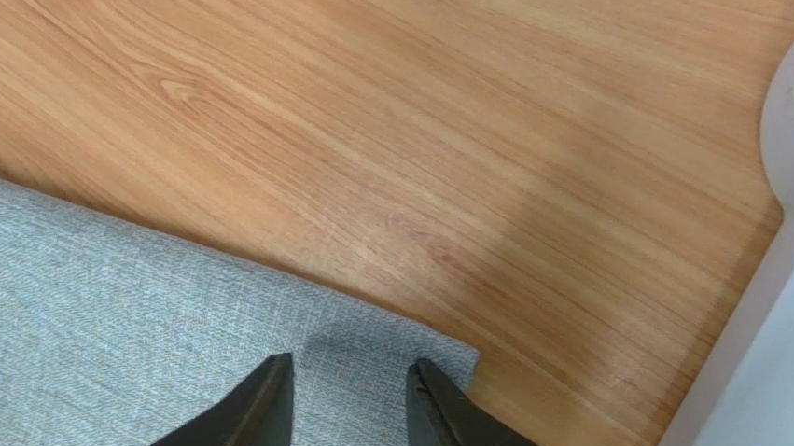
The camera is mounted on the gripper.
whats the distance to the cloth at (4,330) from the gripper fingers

roughly 126 millimeters

